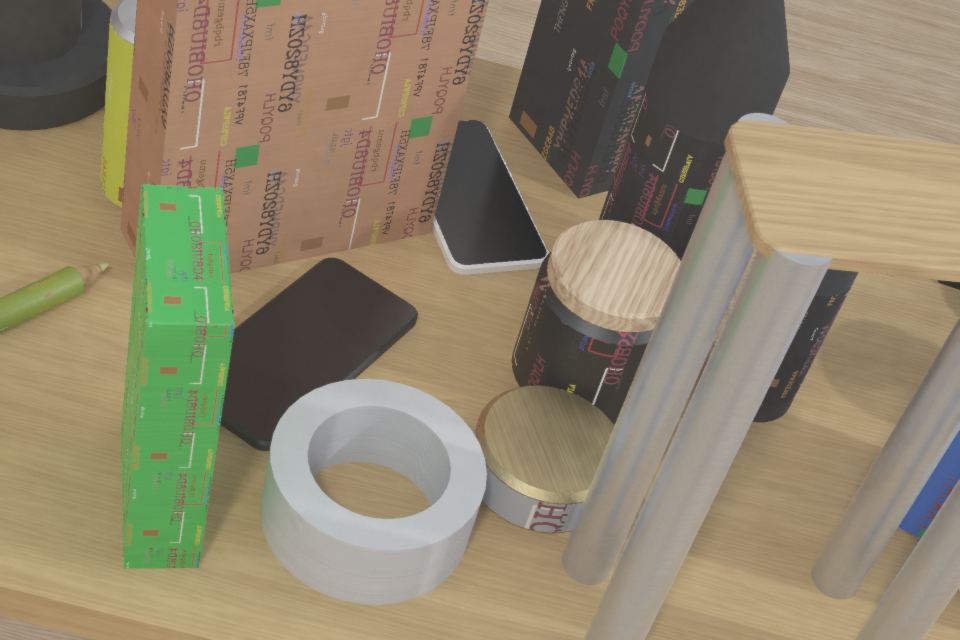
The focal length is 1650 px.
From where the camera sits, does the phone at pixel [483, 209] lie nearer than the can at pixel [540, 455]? no
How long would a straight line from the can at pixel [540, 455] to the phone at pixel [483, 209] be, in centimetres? They're about 23.1 cm apart.
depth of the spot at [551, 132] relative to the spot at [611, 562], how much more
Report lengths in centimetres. The spot at [551, 132] is farther by 24.1 cm.
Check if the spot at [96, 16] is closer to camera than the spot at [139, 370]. no
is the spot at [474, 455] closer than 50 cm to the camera no
